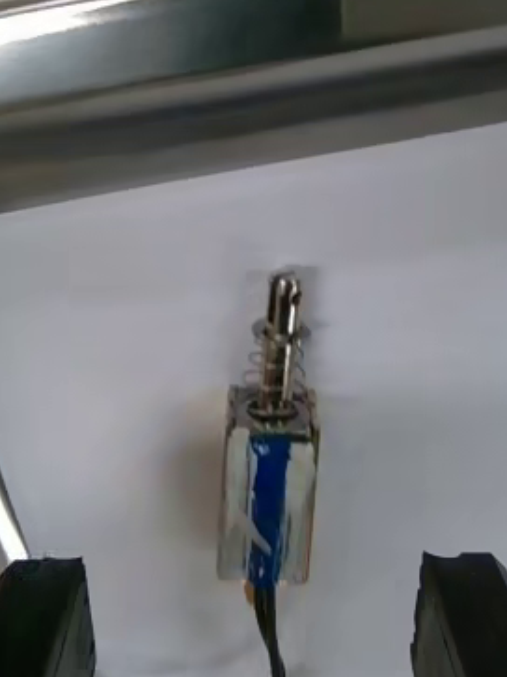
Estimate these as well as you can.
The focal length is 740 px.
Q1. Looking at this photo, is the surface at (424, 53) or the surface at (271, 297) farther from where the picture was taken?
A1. the surface at (271, 297)

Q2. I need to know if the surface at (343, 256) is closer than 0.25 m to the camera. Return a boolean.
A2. true

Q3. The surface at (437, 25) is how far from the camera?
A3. 0.080 m

